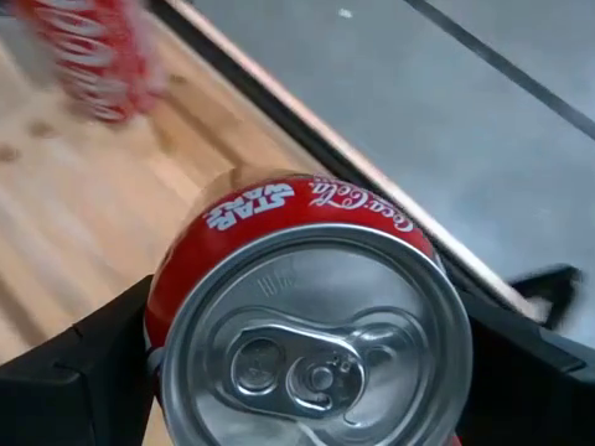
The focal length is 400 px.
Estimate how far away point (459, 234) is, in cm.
134.6
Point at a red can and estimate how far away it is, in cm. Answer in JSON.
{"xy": [93, 30], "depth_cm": 19.5}
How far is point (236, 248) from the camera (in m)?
0.068
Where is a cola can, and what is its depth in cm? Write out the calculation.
Position in the image: (308, 333)
Opposite edges: (146, 309), (462, 309)
Apparent size = 462 - 146 = 316 px
Physical size ~ 5.8 cm
Depth = focal length * physical size / apparent size = 400 * 5.8 / 316 = 7.3 cm
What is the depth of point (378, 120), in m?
1.486
